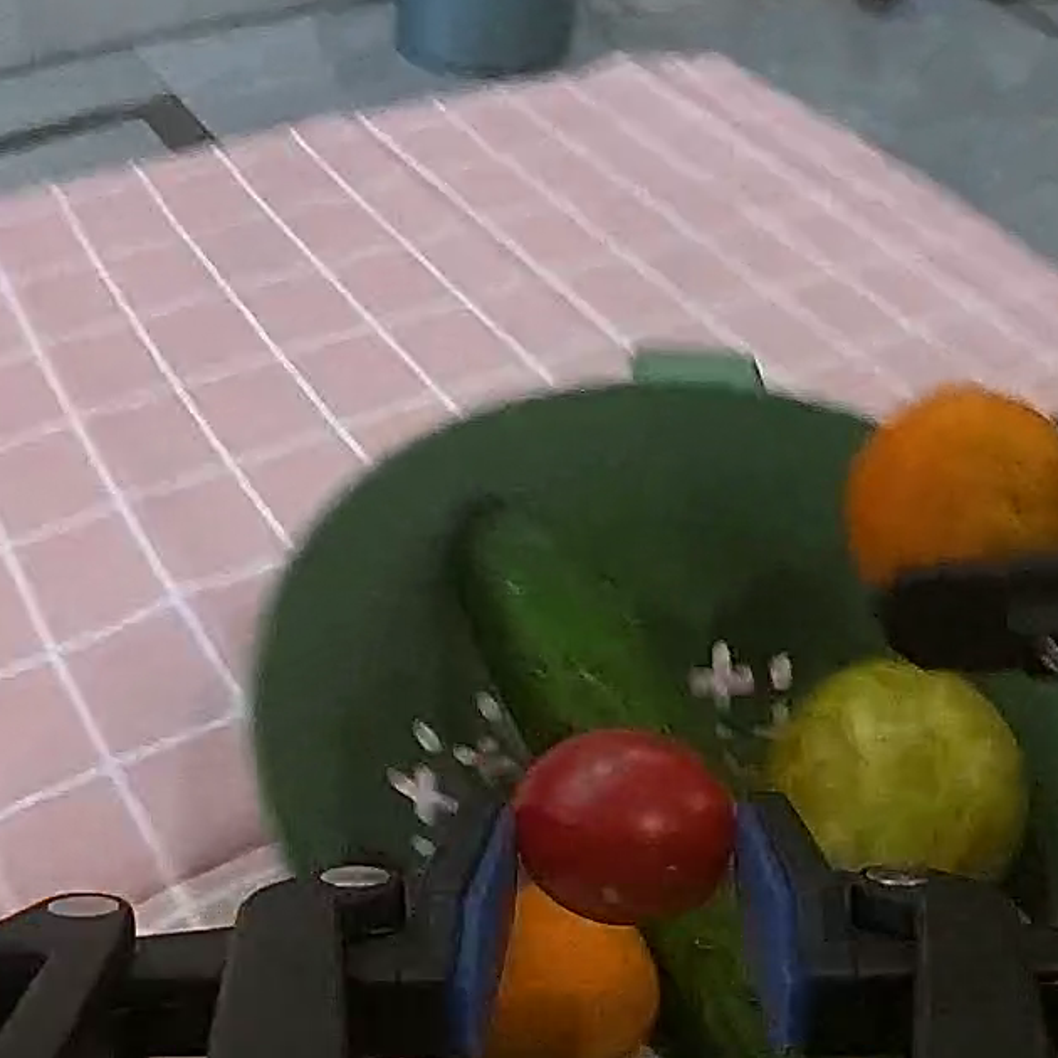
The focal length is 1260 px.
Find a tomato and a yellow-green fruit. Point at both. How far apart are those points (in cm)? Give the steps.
Tomato: at (618, 818), depth: about 14.5 cm
Yellow-green fruit: at (899, 766), depth: about 25.5 cm
Difference in the image plane: about 5.8 cm
Depth difference = 25.5 - 14.5 = 11.0 cm
Straight-line distance = sqrt(difference in the image plane^2 + depth difference^2) = sqrt(5.8^2 + 11.0^2) = 12.4 cm
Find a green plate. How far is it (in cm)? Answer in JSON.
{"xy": [702, 486], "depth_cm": 31.4}
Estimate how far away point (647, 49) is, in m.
1.71
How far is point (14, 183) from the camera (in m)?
1.24
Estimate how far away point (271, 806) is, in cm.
19.8
